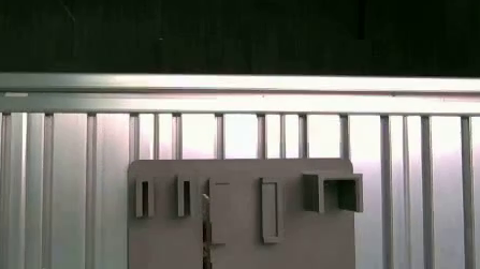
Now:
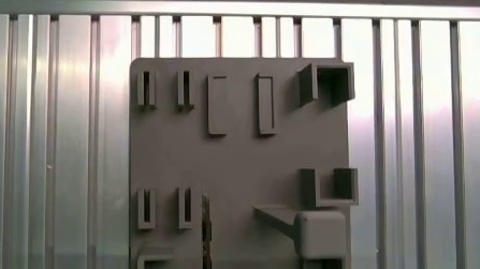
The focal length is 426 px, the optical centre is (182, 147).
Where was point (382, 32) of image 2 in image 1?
[391, 128]
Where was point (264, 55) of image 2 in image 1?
[268, 153]
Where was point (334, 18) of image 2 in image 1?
[341, 114]
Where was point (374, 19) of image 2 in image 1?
[382, 115]
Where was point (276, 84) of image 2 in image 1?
[280, 189]
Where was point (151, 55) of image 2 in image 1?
[150, 156]
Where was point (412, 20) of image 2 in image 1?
[422, 116]
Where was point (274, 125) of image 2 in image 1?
[278, 234]
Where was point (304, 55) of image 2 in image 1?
[309, 154]
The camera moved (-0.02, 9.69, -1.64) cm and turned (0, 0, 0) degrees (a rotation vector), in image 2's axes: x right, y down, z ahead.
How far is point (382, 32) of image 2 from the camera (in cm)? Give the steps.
Match in image 1: (391, 128)
Lens distortion: small
Corrected for the turn = (391, 128) rotated by (0, 0, 0) degrees = (391, 128)
Parallax in y = 128 − 32 = 96 px
Pixels from centre = 128 − 147 = -19 px
Depth = (focal length × move down − pixels from centre × move ahead) / parallax = (426 × 9.69 − (-19) × (-1.64)) / 96 = (4127.94 − 31.16) / 96 = 4096.78 / 96 = 42.7 cm
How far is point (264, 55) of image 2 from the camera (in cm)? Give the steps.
Match in image 1: (268, 153)
Lens distortion: small
Corrected for the turn = (268, 153) rotated by (0, 0, 0) degrees = (268, 153)
Parallax in y = 153 − 55 = 98 px
Pixels from centre = 153 − 147 = 6 px
Depth = (focal length × move down − pixels from centre × move ahead) / parallax = (426 × 9.69 − 6 × (-1.64)) / 98 = (4127.94 − (-9.84)) / 98 = 4137.78 / 98 = 42.2 cm
